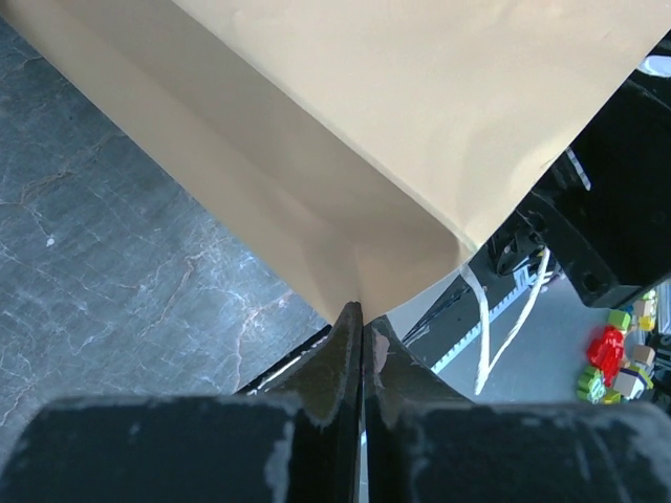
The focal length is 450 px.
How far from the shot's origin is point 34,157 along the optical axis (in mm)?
263

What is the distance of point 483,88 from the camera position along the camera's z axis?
0.106 meters

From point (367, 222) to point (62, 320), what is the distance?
242 millimetres

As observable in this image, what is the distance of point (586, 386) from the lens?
2.287 ft

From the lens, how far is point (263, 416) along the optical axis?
0.109 ft

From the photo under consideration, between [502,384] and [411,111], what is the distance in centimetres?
55.4

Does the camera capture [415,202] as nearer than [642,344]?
Yes

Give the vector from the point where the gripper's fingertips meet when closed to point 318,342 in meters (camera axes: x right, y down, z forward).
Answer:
(-0.024, 0.060, 0.247)

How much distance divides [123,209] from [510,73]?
255 mm

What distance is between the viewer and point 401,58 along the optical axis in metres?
0.107

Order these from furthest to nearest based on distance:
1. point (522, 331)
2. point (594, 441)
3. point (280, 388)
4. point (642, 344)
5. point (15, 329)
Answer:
point (642, 344) > point (522, 331) > point (15, 329) > point (280, 388) > point (594, 441)

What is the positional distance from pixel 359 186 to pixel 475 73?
39 mm

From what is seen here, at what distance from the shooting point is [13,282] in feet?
0.874

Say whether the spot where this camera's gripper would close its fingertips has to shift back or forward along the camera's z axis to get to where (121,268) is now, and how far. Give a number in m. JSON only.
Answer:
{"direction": "forward", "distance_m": 0.148}

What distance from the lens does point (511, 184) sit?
10.1cm

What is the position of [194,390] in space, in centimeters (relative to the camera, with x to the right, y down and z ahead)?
(-10.2, 10.1, 33.7)

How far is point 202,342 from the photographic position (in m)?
0.336

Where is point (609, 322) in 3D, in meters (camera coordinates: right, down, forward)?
(0.474, 0.123, 0.746)

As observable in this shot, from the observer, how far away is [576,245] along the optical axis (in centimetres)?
17.6

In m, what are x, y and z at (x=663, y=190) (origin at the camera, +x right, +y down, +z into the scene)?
(0.120, -0.022, 0.156)

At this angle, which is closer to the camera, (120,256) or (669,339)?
(120,256)

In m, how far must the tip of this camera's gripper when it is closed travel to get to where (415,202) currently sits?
0.056

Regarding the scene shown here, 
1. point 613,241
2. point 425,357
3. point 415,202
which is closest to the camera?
point 415,202

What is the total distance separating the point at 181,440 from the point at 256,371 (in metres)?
0.346

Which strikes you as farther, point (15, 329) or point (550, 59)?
point (15, 329)

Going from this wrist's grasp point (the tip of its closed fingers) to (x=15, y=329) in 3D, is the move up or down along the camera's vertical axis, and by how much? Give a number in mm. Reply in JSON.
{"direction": "down", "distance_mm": 25}
